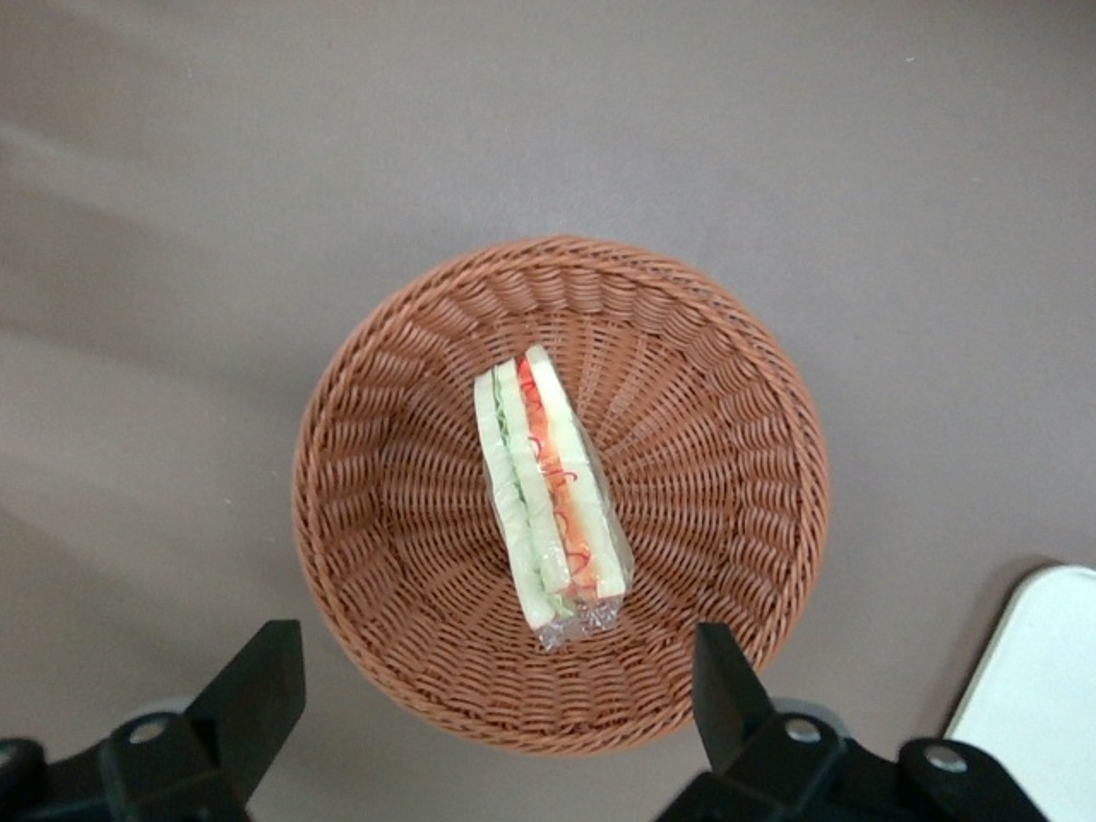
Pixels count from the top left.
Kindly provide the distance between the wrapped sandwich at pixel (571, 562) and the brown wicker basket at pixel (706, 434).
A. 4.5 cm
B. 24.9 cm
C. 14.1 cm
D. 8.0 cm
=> C
